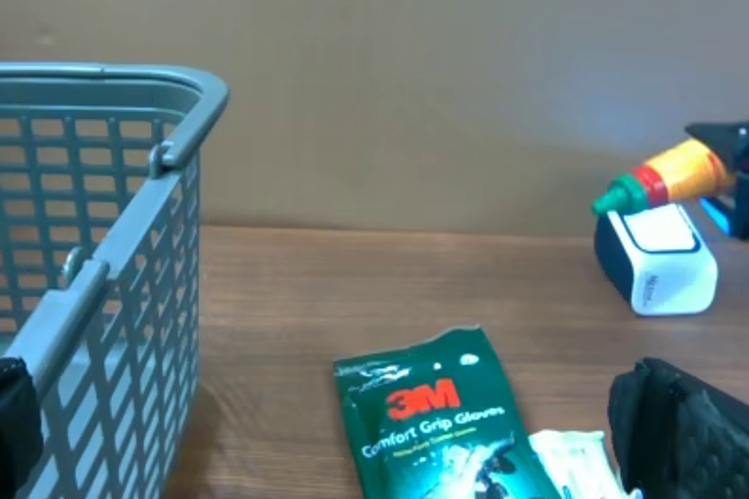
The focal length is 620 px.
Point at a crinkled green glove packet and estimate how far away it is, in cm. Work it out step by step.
Location: (439, 447)
Opposite edges: (355, 460), (518, 418)
Apparent size = √((518 - 355)² + (460 - 418)²) = 168 px
Physical size ≈ 12.6 cm
Distance = focal length × physical size / apparent size = 620 × 12.6 / 168 = 46.5 cm
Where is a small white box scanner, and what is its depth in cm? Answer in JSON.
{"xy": [655, 256], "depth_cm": 61.9}
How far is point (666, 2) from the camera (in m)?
0.648
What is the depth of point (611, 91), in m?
0.694
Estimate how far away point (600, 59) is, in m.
0.679
